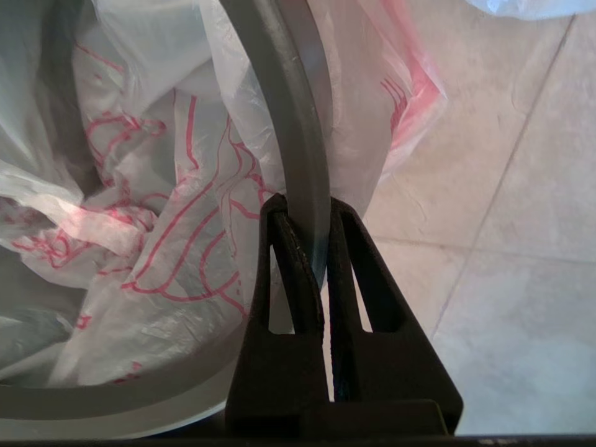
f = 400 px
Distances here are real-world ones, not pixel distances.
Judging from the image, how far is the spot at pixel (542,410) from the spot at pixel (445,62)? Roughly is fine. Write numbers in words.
twenty-two inches
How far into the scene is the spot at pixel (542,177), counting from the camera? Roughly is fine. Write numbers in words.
sixteen inches
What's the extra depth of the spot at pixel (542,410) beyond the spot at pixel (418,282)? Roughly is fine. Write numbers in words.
five inches
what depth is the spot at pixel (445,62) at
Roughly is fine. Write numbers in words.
fourteen inches
